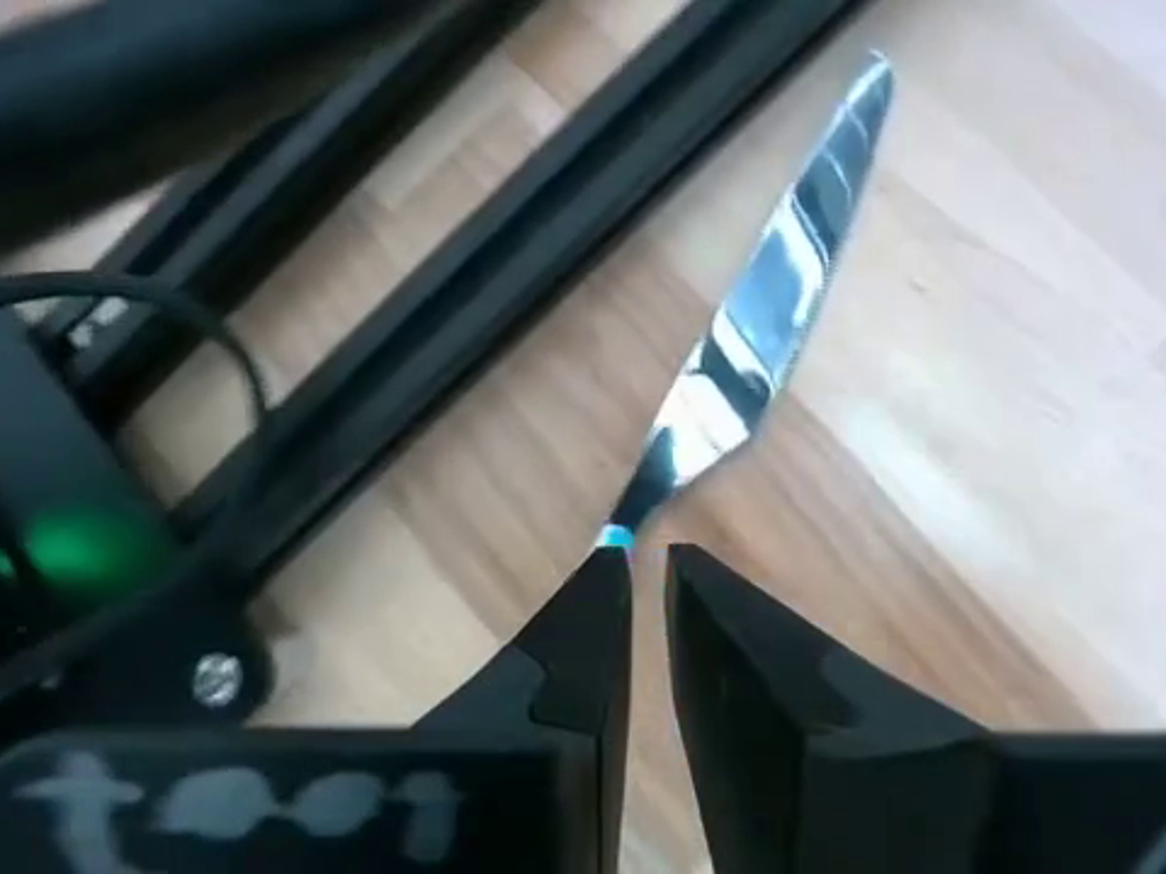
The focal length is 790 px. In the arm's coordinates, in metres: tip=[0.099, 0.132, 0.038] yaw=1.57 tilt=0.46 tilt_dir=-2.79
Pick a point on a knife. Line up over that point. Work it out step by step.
Knife: pixel (773, 290)
Going straight down, the gripper lands at: (678, 559)
Error right in the picture: about 0.021 m
Error up in the picture: about 0.056 m
Picture right, in the arm's axes = (cos(yaw), sin(yaw)) = (cos(1.57), sin(1.57)) = (0.001, 1.000)
Picture up, in the arm's axes = (-sin(yaw), cos(yaw)) = (-1.000, 0.001)
Move = error right * picture right + error up * picture up = 0.021 * (0.001, 1.000) + 0.056 * (-1.000, 0.001) = (-0.056, 0.021) m
New position = tip + move = (0.099, 0.132) + (-0.056, 0.021) = (0.043, 0.153) m
Distance to move = sqrt((-0.056)^2 + 0.021^2) = 0.060 m
Already lined up (within 0.02 m)? 0.060 >= 0.02, so no
